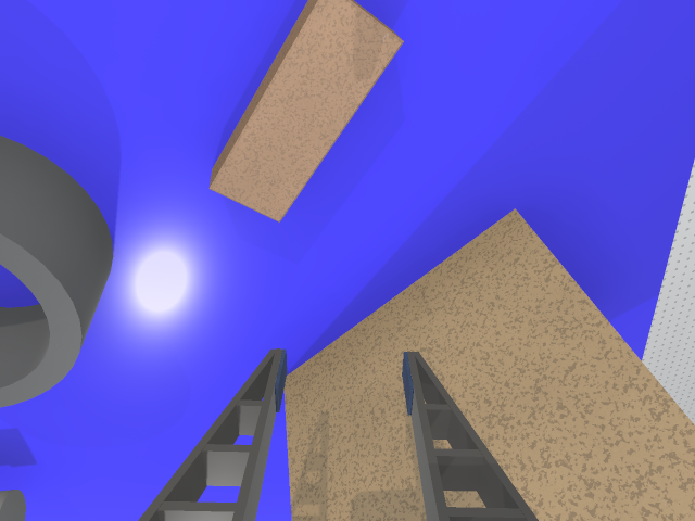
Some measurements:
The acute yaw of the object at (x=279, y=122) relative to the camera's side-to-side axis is 55°.
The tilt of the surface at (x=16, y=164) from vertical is 0°.
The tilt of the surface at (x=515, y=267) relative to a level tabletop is 90°.
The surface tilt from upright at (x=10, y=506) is 0°.
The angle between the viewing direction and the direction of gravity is 38°.
